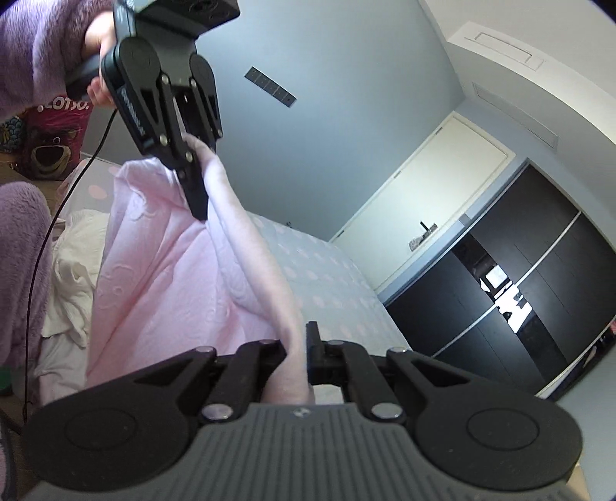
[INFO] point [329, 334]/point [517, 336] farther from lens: point [517, 336]
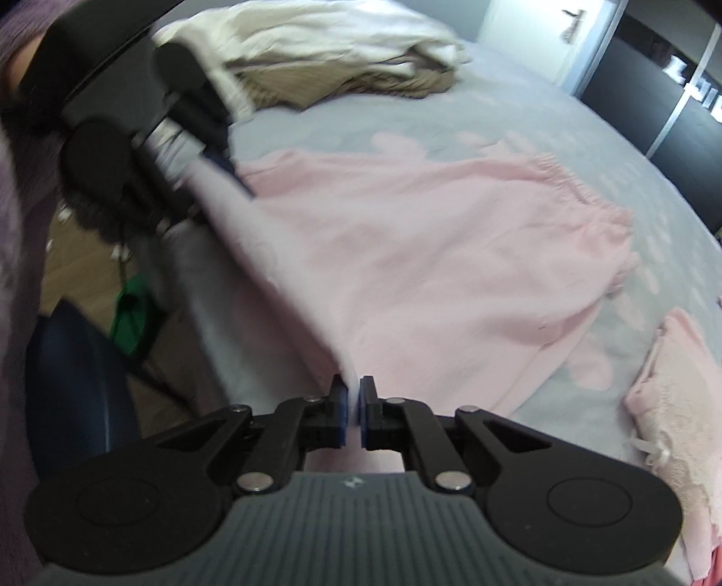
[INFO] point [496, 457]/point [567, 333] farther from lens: point [567, 333]
